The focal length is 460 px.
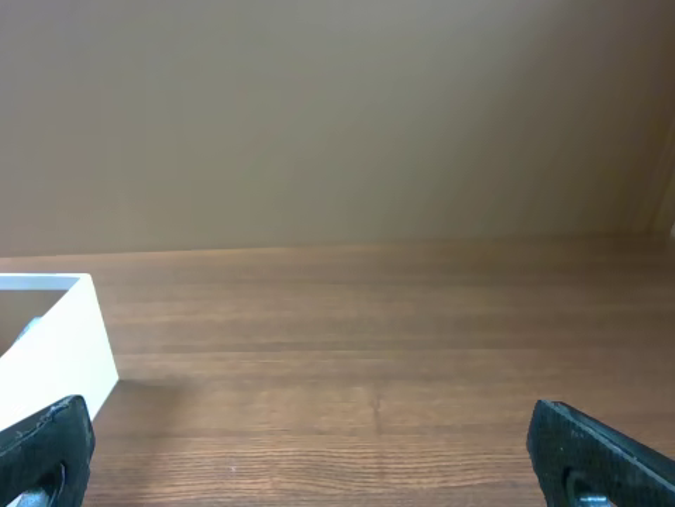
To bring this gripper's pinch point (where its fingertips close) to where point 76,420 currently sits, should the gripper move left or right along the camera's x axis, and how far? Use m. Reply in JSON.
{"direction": "left", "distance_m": 0.047}

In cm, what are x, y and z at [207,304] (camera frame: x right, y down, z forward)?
(-14.1, 5.5, 48.8)

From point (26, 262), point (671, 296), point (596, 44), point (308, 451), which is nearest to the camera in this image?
point (308, 451)

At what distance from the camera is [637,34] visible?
54.1 cm

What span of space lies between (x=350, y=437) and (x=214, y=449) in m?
0.097

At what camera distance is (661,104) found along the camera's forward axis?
1.912 feet

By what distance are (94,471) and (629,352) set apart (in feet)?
1.460

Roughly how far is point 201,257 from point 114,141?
176 mm

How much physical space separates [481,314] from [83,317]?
0.364 m

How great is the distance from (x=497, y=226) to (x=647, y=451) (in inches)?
23.65

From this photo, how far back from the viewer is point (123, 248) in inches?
23.93

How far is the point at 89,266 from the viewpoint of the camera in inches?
22.43

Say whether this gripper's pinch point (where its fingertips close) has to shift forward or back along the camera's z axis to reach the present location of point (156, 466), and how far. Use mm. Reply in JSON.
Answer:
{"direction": "forward", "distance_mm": 209}

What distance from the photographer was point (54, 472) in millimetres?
79

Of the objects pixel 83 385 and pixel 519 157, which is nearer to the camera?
pixel 83 385

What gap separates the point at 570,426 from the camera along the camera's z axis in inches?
3.29

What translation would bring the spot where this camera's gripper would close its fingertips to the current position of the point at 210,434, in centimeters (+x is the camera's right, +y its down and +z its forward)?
(-8.9, 9.7, 23.4)

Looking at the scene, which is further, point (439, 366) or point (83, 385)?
point (439, 366)

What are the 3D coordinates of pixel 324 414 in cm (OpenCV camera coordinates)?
(-1.0, 12.3, 34.8)

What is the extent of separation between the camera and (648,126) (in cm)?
59.4

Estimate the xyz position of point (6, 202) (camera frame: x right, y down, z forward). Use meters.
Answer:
(-0.425, -0.066, 0.566)

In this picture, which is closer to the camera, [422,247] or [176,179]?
[176,179]

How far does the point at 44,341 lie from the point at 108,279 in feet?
0.918

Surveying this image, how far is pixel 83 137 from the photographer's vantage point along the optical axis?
53.8 cm

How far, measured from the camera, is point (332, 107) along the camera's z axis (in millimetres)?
548

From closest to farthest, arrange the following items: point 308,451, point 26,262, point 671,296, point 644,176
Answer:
point 308,451
point 671,296
point 26,262
point 644,176

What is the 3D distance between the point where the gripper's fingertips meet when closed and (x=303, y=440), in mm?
252
